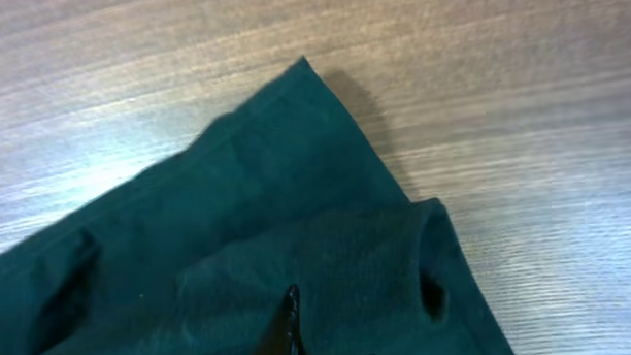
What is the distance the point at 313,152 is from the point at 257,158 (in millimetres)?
33

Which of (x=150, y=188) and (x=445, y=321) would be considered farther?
(x=150, y=188)

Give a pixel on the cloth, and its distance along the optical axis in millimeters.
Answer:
(269,169), 193 millimeters

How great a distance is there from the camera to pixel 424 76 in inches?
7.65

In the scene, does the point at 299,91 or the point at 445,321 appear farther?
the point at 299,91

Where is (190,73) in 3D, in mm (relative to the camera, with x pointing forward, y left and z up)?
(218, 82, 68)

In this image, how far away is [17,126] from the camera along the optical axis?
9.22 inches

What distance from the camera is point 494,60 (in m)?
0.189

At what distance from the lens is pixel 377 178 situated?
185 millimetres

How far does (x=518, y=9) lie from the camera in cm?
19.1

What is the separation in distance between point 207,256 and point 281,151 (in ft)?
0.241

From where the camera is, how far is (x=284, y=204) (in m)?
0.191

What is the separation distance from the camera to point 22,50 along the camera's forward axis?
243 millimetres

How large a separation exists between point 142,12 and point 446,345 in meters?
0.280

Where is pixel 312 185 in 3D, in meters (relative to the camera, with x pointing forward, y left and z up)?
(0.189, 0.001, -0.004)

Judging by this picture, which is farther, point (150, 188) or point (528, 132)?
point (150, 188)

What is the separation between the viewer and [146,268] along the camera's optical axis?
20.0 cm

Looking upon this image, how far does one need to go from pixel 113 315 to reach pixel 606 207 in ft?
0.918
